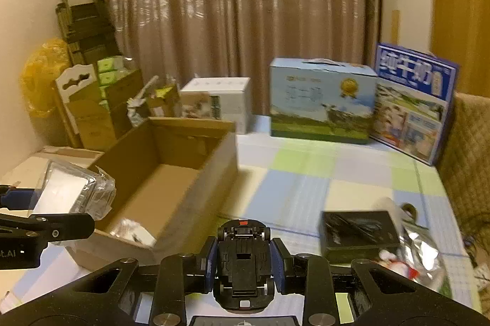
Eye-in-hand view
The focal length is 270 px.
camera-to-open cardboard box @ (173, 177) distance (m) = 0.60
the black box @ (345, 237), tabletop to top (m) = 0.05
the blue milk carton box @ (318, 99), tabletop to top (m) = 0.21
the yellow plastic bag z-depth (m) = 1.11
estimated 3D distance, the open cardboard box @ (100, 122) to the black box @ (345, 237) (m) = 1.25
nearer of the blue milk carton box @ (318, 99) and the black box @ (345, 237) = black box
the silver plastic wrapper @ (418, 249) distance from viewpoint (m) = 0.36
